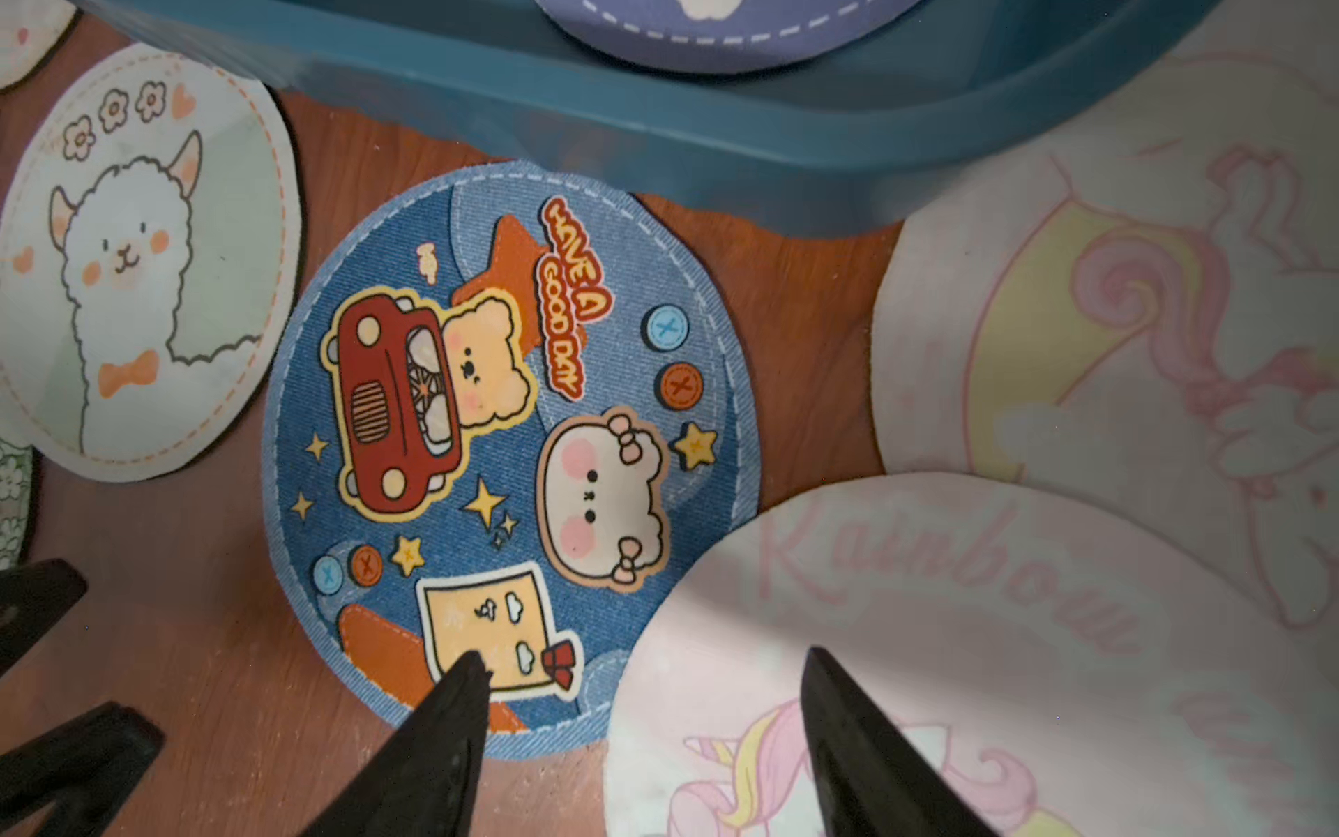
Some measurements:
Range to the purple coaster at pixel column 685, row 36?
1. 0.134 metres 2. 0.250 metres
1.
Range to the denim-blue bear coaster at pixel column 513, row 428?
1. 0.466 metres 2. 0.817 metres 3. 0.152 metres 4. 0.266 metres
3.
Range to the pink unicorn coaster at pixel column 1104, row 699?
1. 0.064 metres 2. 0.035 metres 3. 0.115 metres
3.
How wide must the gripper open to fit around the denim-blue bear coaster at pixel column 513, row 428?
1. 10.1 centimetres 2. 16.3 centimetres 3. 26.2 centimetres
2.
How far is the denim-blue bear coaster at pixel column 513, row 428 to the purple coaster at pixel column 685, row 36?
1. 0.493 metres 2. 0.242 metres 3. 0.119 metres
3.
